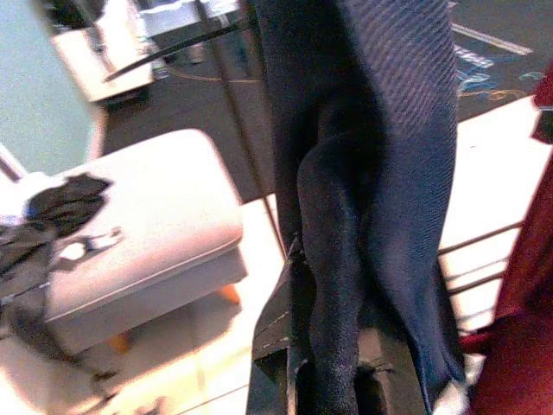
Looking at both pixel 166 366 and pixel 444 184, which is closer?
pixel 444 184

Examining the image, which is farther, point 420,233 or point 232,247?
point 232,247

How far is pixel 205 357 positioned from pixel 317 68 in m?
0.963

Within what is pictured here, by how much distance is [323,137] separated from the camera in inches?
2.64

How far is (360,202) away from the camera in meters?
0.060

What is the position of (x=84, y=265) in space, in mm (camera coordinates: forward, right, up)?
(707, -397, -118)

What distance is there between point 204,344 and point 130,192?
1.449 ft

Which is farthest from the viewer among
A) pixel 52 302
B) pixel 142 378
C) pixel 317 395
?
pixel 142 378

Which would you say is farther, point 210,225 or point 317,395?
point 210,225

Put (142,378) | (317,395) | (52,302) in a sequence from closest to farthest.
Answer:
(317,395)
(52,302)
(142,378)

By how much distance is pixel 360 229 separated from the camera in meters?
0.060

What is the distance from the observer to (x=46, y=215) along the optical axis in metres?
0.784

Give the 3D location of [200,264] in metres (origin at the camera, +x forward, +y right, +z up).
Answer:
(0.745, -0.169, -0.120)

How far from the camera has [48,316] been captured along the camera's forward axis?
661mm

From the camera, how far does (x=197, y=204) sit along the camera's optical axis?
0.772 m

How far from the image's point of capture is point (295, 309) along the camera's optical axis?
6.4 cm

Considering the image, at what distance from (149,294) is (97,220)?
21.3 cm

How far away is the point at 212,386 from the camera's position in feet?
2.804

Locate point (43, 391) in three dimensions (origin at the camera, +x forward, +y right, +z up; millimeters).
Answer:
(822, -554, -430)

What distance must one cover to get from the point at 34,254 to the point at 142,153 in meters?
0.386

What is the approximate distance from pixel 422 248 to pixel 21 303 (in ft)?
2.527

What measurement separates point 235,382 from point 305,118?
2.969 feet

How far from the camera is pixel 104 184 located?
2.910 feet
